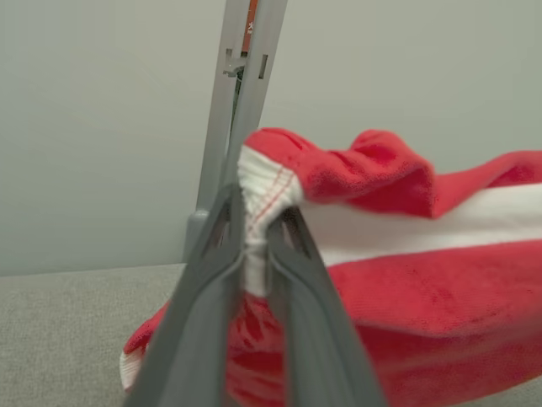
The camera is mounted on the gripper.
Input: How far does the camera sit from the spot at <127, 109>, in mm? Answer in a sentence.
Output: The distance from the camera to the spot at <127, 109> is 529 mm.
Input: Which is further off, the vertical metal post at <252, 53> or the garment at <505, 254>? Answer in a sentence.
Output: Checking the vertical metal post at <252, 53> against the garment at <505, 254>, the farther from the camera turns out to be the vertical metal post.
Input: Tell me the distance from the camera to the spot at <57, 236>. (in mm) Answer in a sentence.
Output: The distance from the camera to the spot at <57, 236> is 604 mm.
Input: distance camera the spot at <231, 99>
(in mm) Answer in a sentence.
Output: The range from the camera to the spot at <231, 99> is 567 mm.
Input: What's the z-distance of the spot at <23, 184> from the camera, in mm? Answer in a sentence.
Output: In camera coordinates, the spot at <23, 184> has a depth of 543 mm.
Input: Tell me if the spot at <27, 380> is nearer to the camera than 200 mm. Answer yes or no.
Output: no
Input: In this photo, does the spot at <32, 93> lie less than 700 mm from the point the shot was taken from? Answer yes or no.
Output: yes
